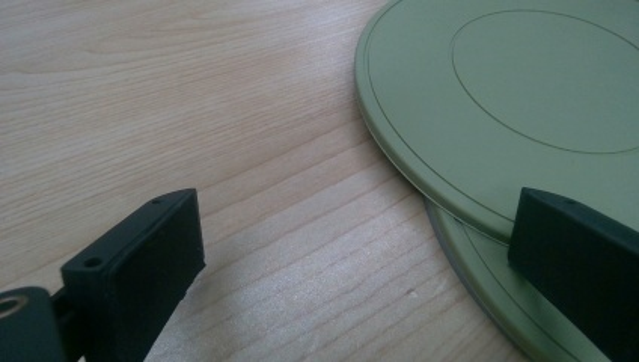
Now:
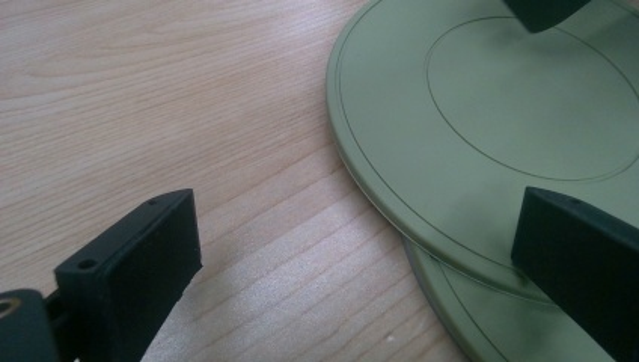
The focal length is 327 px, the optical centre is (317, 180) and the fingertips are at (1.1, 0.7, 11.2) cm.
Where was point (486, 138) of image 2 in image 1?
[512, 112]
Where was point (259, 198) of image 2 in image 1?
[290, 162]
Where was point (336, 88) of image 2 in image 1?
[365, 70]
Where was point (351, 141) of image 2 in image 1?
[381, 116]
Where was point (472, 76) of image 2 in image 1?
[500, 57]
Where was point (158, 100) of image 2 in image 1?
[200, 75]
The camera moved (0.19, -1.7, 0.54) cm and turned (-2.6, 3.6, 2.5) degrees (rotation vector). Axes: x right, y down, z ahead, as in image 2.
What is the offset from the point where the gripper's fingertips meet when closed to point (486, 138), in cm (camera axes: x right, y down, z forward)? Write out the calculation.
Same point in image 1: (512, 112)
Lens distortion: small
Corrected for the turn = (512, 112) rotated by (2.6, -3.6, -2.5) degrees = (484, 91)
Parallax in y = 91 - 138 = -47 px
Pixels from centre = 91 - 180 = -89 px
Depth = (focal length * move down - pixels from centre * move ahead) / parallax = (327 * (-1.7) - (-89) * 0.54) / (-47) = (-555.9 - (-48.06)) / (-47) = -507.84 / (-47) = 10.8 cm
Right of the camera = (x - centre x) * depth / focal length = (486 - 317) * 10.8 / 327 = 5.6 cm
Down from the camera = (y - centre y) * depth / focal length = (138 - 180) * 10.8 / 327 = -1.4 cm
From the fingertips = (right, down, depth) - fingertips = (5.6, -1.4, 10.8) - (1.1, 0.7, 11.2) = (4.5, -2.1, -0.4) cm
Is that point where the fingertips would close? no
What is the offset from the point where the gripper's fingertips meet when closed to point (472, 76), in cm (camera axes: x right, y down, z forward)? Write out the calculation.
Same point in image 1: (500, 57)
Lens distortion: small
Corrected for the turn = (500, 57) rotated by (2.6, -3.6, -2.5) degrees = (471, 37)
Parallax in y = 37 - 76 = -39 px
Pixels from centre = 37 - 180 = -143 px
Depth = (focal length * move down - pixels from centre * move ahead) / parallax = (327 * (-1.7) - (-143) * 0.54) / (-39) = (-555.9 - (-77.22)) / (-39) = -478.68 / (-39) = 12.3 cm
Right of the camera = (x - centre x) * depth / focal length = (472 - 317) * 12.3 / 327 = 5.8 cm
Down from the camera = (y - centre y) * depth / focal length = (76 - 180) * 12.3 / 327 = -3.9 cm
From the fingertips = (right, down, depth) - fingertips = (5.8, -3.9, 12.3) - (1.1, 0.7, 11.2) = (4.7, -4.6, 1.1) cm
Is that point where the fingertips would close? no
